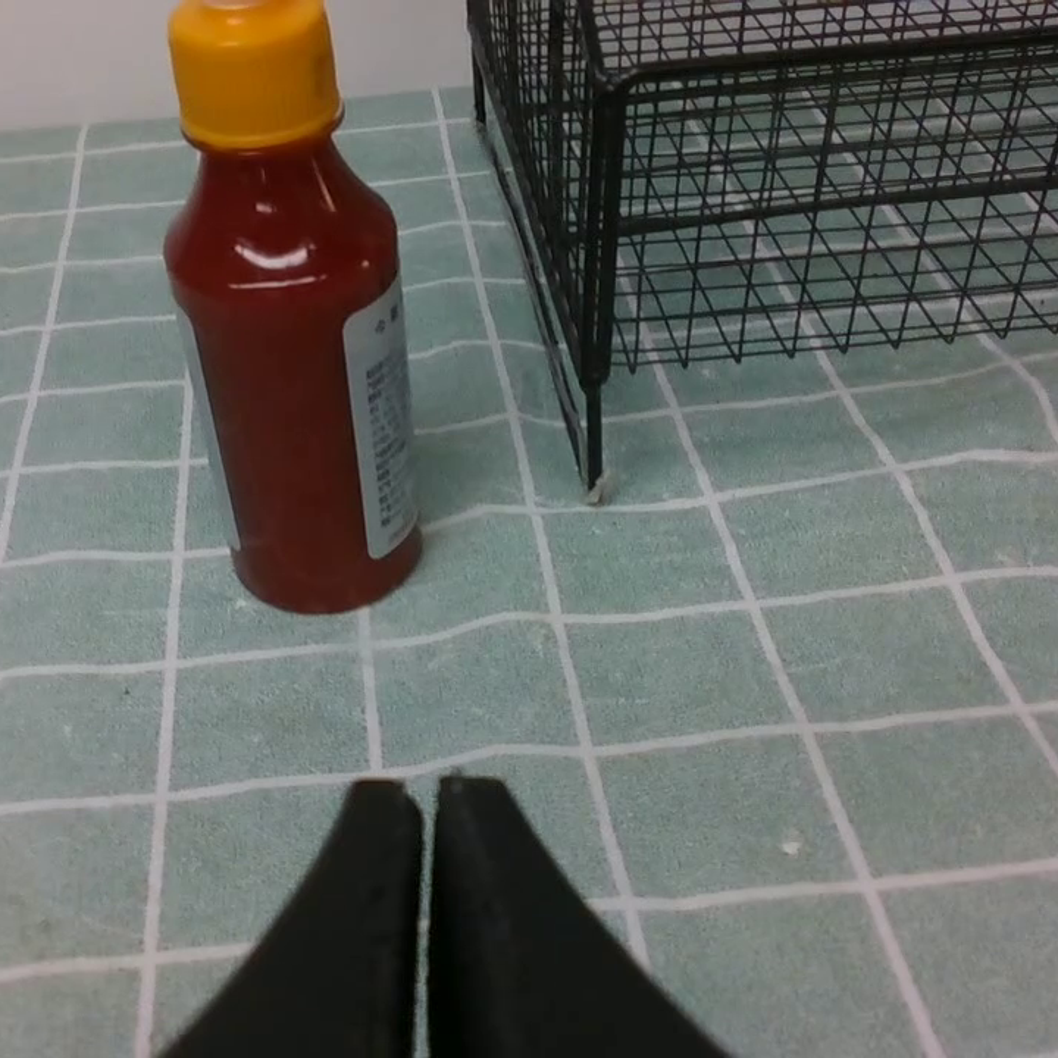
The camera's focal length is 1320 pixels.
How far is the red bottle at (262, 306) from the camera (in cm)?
27.1
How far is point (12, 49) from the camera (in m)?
0.530
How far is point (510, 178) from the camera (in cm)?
48.9
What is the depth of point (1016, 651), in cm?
31.0
